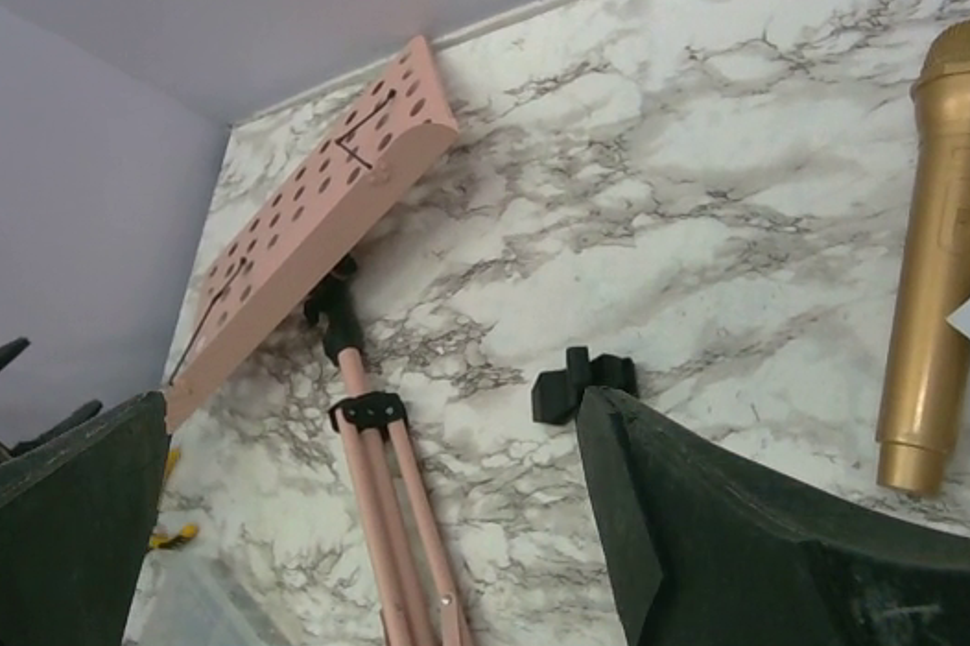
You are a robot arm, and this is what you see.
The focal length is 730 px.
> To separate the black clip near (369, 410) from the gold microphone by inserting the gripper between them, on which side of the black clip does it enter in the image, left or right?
right
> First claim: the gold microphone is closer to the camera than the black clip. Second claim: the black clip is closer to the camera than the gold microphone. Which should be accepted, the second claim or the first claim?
the first claim
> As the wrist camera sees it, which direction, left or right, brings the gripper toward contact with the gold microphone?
right
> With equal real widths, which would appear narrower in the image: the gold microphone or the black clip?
the black clip
